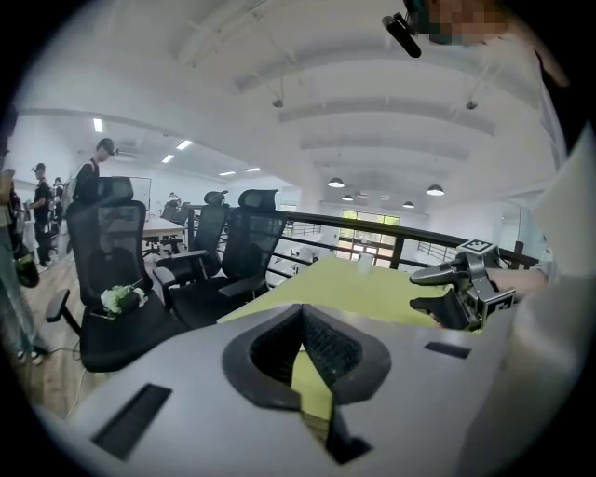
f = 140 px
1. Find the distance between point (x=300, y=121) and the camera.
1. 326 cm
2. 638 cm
1
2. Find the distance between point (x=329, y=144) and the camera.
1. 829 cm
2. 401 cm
2
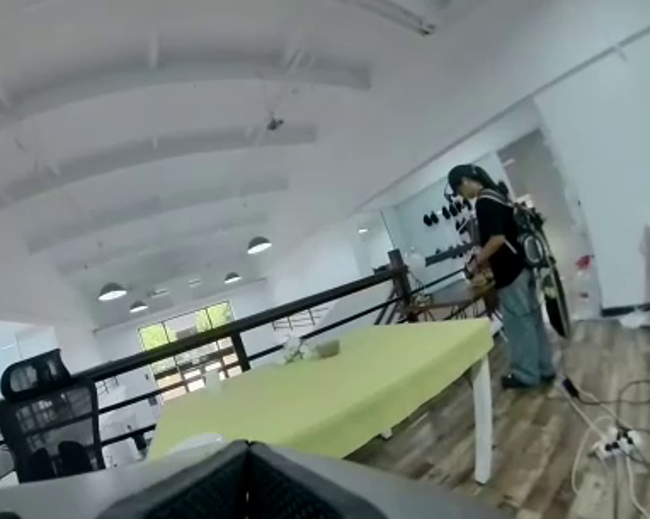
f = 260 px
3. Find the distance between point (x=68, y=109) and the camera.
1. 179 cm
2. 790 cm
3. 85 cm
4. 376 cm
1
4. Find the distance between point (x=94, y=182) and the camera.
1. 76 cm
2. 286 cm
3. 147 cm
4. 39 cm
2
